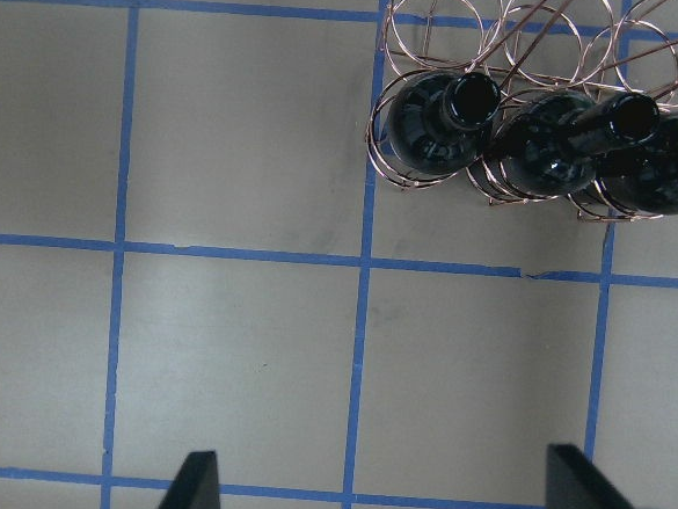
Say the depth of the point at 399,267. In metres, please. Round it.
It's roughly 0.53 metres from the lens.

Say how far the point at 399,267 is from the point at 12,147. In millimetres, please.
Estimated: 403 millimetres.

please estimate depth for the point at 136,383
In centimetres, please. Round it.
Estimated at 54 centimetres.

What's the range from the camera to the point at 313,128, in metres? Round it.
The camera is 0.53 metres from the point at 313,128.

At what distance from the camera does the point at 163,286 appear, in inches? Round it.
Around 21 inches.

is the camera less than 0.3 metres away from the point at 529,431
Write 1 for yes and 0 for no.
0

